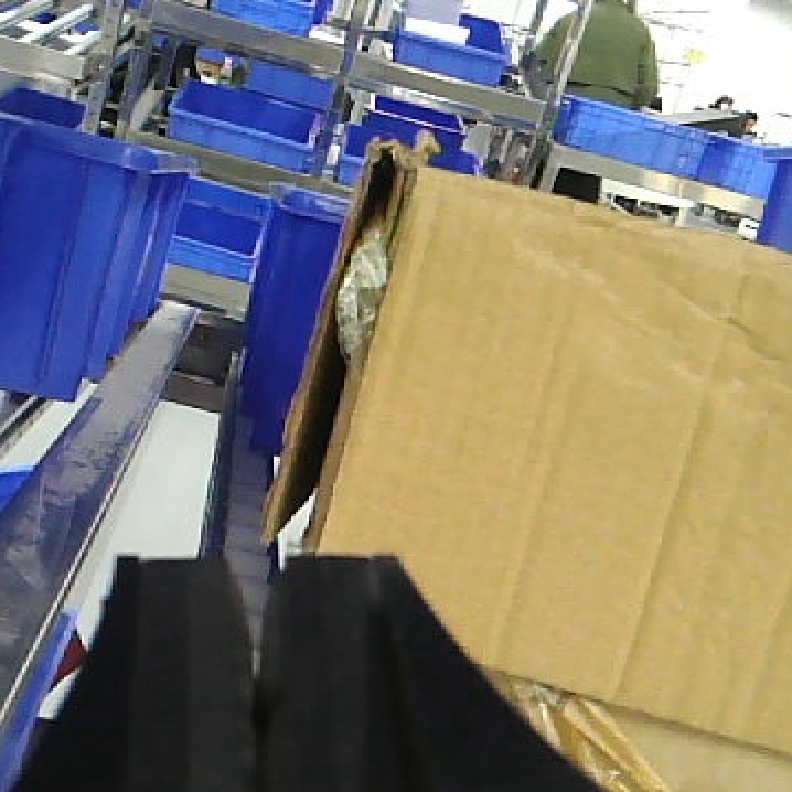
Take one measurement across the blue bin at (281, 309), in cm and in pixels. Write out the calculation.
Actual size ~ 14.9 cm
Opposite edges: (251, 425), (312, 193)
Size in the image = sqrt((312 - 251)**2 + (425 - 193)**2) = 240 px
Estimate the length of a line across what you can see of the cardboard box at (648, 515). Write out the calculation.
Actual size ~ 15.2 cm
Opposite edges: (602, 701), (719, 237)
Size in the image = sqrt((719 - 602)**2 + (701 - 237)**2) = 479 px
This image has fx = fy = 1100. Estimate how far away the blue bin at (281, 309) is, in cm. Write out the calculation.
Distance = focal length * actual size / size in the image = 1100 * 14.9 / 240 = 68.3 cm
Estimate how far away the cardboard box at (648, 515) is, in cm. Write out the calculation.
Distance = focal length * actual size / size in the image = 1100 * 15.2 / 479 = 34.9 cm
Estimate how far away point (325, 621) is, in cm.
10.2
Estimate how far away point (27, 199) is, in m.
0.643
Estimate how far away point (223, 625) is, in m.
0.100
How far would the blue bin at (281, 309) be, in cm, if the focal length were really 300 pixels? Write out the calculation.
Distance = focal length * actual size / size in the image = 300 * 14.9 / 240 = 18.6 cm
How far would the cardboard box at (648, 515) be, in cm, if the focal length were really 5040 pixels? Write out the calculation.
Distance = focal length * actual size / size in the image = 5040 * 15.2 / 479 = 159.9 cm
